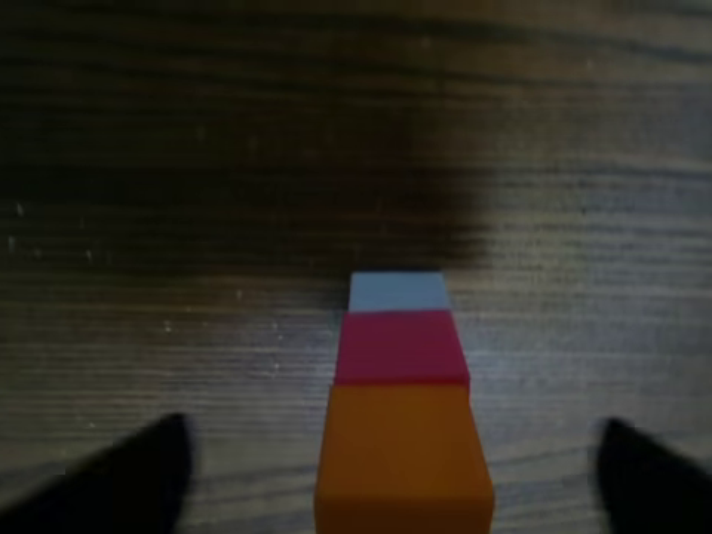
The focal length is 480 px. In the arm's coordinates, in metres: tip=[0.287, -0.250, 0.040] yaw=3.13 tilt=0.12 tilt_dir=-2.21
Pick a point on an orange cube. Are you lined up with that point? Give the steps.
Orange cube: at (404, 454)
Going straight down, the gripper lands at: (381, 326)
Offset right in the image ≈ 0.001 m
Offset up in the image ≈ 0.014 m (as if seen from straight overhead; perspective puts the point's pixel below the landing spot)
Image right, in the arm's axes = (cos(yaw), sin(yaw)) = (cos(3.13), sin(3.13)) = (-1.000, 0.012)
Image up, in the arm's axes = (-sin(yaw), cos(yaw)) = (-0.012, -1.000)
Move = offset right × image right + offset up × image up = 0.001 × (-1.000, 0.012) + 0.014 × (-0.012, -1.000) = (-0.001, -0.014) m
New position = tip + move = (0.287, -0.250) + (-0.001, -0.014) = (0.286, -0.264) m
Length of the move = √((-0.001)² + (-0.014)²) = 0.014 m
Lined up (within 0.02 m)? 0.014 < 0.02, so yes
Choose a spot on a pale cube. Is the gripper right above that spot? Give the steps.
Pale cube: at (398, 291)
Going straight down, the gripper lands at: (381, 326)
Offset right in the image ≈ 0.003 m
Offset up in the image ≈ 0.017 m
Image right, in the arm's axes = (cos(yaw), sin(yaw)) = (cos(3.13), sin(3.13)) = (-1.000, 0.012)
Image up, in the arm's axes = (-sin(yaw), cos(yaw)) = (-0.012, -1.000)
Move = offset right × image right + offset up × image up = 0.003 × (-1.000, 0.012) + 0.017 × (-0.012, -1.000) = (-0.003, -0.017) m
New position = tip + move = (0.287, -0.250) + (-0.003, -0.017) = (0.284, -0.267) m
Length of the move = √((-0.003)² + (-0.017)²) = 0.017 m
Lined up (within 0.02 m)? 0.017 < 0.02, so yes
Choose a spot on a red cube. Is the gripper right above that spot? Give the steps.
Red cube: at (401, 352)
Going straight down, the gripper lands at: (381, 326)
Offset right in the image ≈ 0.002 m
Offset up in the image ≈ 0.016 m (as if seen from straight overhead; perspective puts the point's pixel below the landing spot)
Image right, in the arm's axes = (cos(yaw), sin(yaw)) = (cos(3.13), sin(3.13)) = (-1.000, 0.012)
Image up, in the arm's axes = (-sin(yaw), cos(yaw)) = (-0.012, -1.000)
Move = offset right × image right + offset up × image up = 0.002 × (-1.000, 0.012) + 0.016 × (-0.012, -1.000) = (-0.002, -0.016) m
New position = tip + move = (0.287, -0.250) + (-0.002, -0.016) = (0.285, -0.266) m
Length of the move = √((-0.002)² + (-0.016)²) = 0.016 m
Lined up (within 0.02 m)? 0.016 < 0.02, so yes
